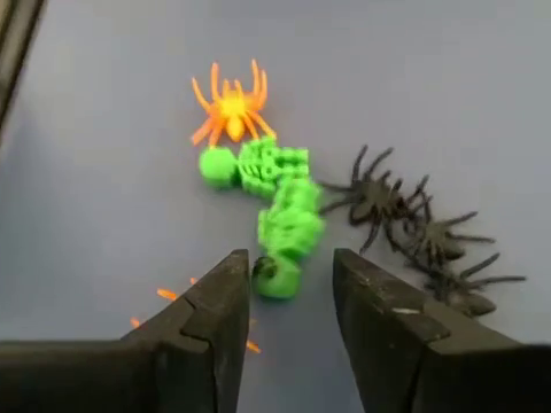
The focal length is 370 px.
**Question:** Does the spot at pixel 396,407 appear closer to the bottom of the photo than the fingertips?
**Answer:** yes

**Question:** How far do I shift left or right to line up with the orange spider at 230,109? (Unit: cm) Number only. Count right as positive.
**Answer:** -2

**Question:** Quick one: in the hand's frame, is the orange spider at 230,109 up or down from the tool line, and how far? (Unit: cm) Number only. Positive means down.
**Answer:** -4

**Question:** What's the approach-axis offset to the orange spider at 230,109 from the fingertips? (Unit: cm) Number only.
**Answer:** 4

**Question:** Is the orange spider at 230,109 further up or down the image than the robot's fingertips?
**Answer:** up

